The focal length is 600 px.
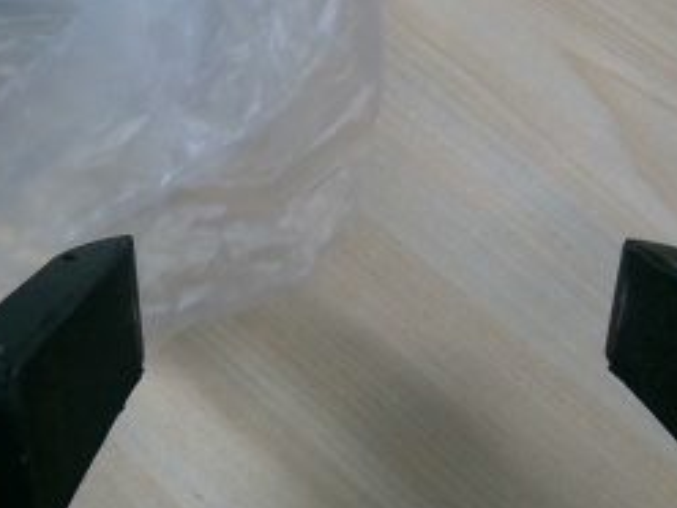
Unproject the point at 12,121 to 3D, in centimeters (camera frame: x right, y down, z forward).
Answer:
(-8.0, -3.2, 14.1)

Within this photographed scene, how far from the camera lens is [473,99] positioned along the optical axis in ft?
0.51

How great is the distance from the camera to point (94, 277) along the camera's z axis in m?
0.08

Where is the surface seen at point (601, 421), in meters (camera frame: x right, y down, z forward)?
(0.060, 0.038, 0.139)

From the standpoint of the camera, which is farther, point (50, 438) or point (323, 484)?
point (323, 484)

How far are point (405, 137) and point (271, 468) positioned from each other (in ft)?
0.29

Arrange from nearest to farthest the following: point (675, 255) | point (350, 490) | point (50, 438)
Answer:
point (50, 438)
point (675, 255)
point (350, 490)

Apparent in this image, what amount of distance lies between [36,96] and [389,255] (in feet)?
0.31

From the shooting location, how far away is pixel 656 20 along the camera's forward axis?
0.525ft

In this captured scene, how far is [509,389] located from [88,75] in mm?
127

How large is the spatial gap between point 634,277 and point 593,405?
60mm

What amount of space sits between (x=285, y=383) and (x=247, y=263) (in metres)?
0.03

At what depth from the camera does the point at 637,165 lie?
15.2 centimetres

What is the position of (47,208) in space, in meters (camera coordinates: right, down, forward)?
(-0.069, -0.011, 0.139)

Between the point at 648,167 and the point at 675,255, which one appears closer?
the point at 675,255

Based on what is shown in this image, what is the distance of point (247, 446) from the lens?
0.14m

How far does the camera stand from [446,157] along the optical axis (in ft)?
0.50

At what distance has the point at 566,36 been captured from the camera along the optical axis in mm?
159

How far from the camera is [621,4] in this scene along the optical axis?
0.16 metres

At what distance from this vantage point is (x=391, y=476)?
0.14m

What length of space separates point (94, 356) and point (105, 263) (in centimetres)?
1.3

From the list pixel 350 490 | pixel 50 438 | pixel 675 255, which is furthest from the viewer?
pixel 350 490

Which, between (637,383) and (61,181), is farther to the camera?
(61,181)
